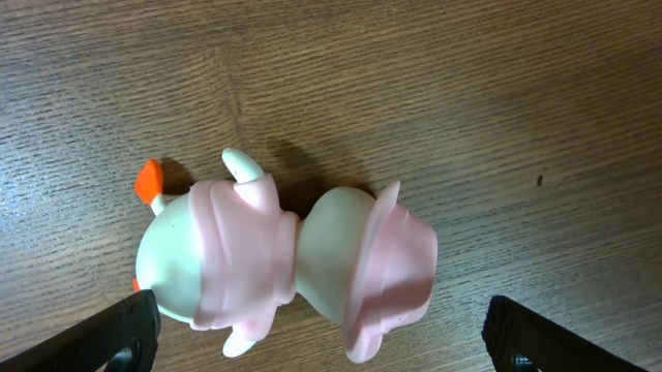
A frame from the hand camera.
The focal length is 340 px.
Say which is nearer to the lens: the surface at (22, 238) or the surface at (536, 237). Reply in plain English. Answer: Comparing the surface at (22, 238) with the surface at (536, 237), the nearer to the camera is the surface at (22, 238).
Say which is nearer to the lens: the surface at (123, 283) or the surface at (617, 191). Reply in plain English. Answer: Comparing the surface at (123, 283) with the surface at (617, 191), the nearer to the camera is the surface at (123, 283).
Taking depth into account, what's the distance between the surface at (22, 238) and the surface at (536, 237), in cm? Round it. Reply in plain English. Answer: The distance from the surface at (22, 238) to the surface at (536, 237) is 23 cm.
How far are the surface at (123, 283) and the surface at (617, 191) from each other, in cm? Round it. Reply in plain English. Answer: The distance from the surface at (123, 283) to the surface at (617, 191) is 24 cm.
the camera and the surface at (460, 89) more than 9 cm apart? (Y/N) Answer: Y
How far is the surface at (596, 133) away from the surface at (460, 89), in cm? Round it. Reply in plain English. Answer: A string stretched from the surface at (596, 133) to the surface at (460, 89) would measure 8 cm.
